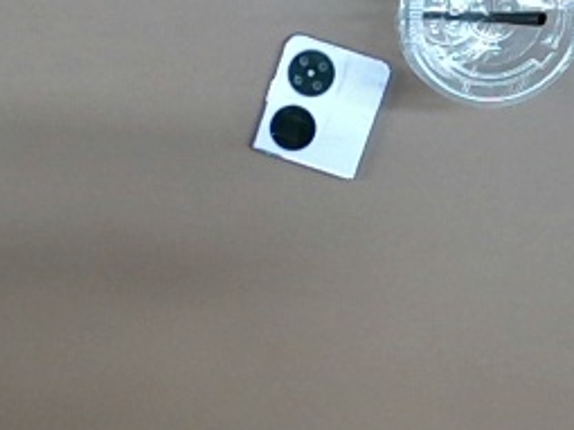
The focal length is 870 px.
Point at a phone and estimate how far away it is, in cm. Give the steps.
Pixel: (325, 91)
Endpoints: (302, 163), (340, 48)
Span in pixels = sqrt((340 - 302)**2 + (163 - 48)**2) = 121 px
Actual span ~ 8.3 cm
Depth = focal length * actual span / span in pixels = 870 * 8.3 / 121 = 59.7 cm
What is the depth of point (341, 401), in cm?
65.0
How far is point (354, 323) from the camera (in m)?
0.638
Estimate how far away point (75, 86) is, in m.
0.618
